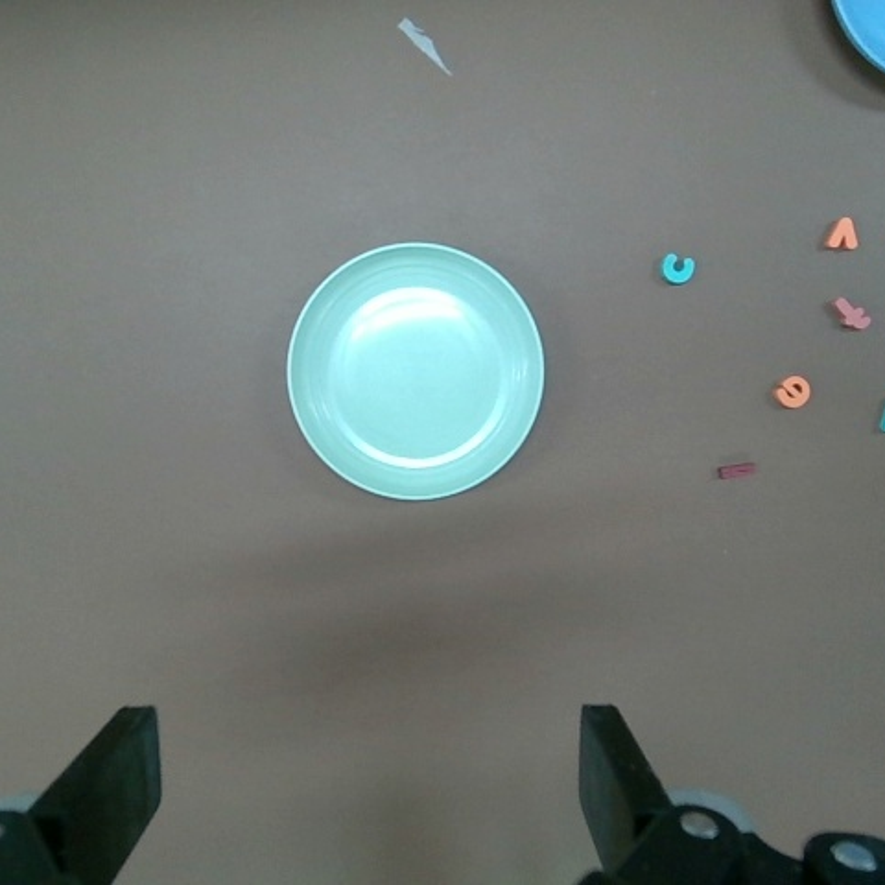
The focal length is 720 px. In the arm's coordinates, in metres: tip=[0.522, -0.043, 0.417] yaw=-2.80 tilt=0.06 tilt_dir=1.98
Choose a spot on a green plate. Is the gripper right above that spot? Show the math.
Green plate: pixel (417, 345)
Where the gripper would land: (401, 450)
Offset right in the picture ≈ 0.015 m
Offset up in the picture ≈ 0.083 m
Picture right, in the arm's axes = (cos(yaw), sin(yaw)) = (cos(-2.80), sin(-2.80)) = (-0.942, -0.335)
Picture up, in the arm's axes = (-sin(yaw), cos(yaw)) = (0.335, -0.942)
Move = offset right × picture right + offset up × picture up = 0.015 × (-0.942, -0.335) + 0.083 × (0.335, -0.942) = (0.014, -0.083) m
Goal = tip + move = (0.522, -0.043) + (0.014, -0.083) = (0.536, -0.126) m
Distance to move = √(0.014² + (-0.083)²) = 0.084 m
Lined up (within 0.02 m)? 0.084 ≥ 0.02, so no
